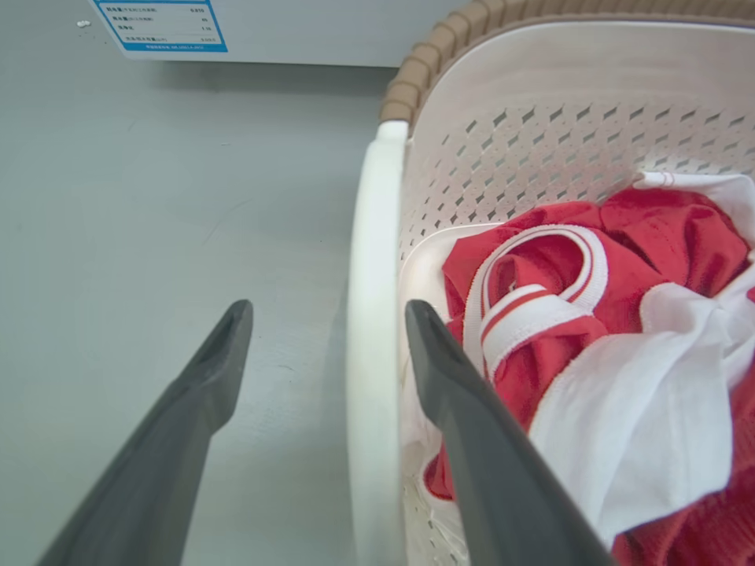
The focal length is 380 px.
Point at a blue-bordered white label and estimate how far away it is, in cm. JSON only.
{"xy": [167, 24], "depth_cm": 22.3}
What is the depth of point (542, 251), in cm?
16.4
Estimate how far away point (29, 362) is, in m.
0.241
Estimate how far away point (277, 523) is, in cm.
21.4
